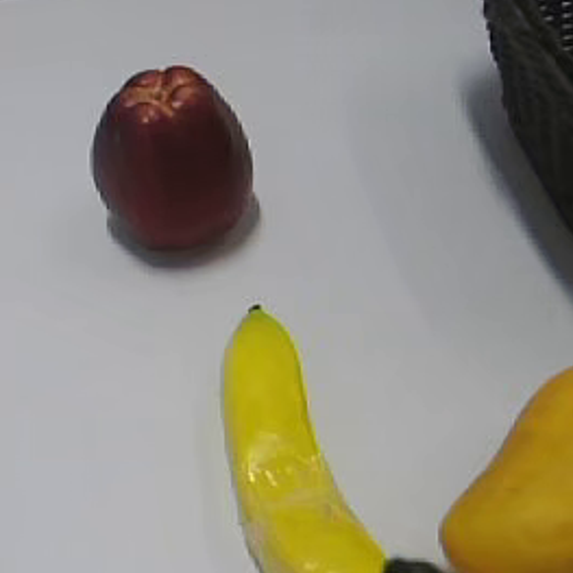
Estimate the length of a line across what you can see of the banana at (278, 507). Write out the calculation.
Actual span ≈ 3.8 cm
Edge pixels: (243, 523), (334, 483)
Span in pixels = √((334 - 243)² + (523 - 483)²) = 99 px
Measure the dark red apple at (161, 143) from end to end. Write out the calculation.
Actual span ≈ 8.4 cm
Edge pixels: (130, 80), (210, 240)
Span in pixels = √((210 - 130)² + (240 - 80)²) = 179 px
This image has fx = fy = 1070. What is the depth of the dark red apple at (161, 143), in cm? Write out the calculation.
Depth = focal length × actual span / span in pixels = 1070 × 8.4 / 179 = 50.2 cm
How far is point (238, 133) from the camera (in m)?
0.500
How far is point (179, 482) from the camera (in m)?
0.435
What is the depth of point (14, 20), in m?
0.681
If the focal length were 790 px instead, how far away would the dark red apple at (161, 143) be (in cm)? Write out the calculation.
Depth = focal length × actual span / span in pixels = 790 × 8.4 / 179 = 37.1 cm
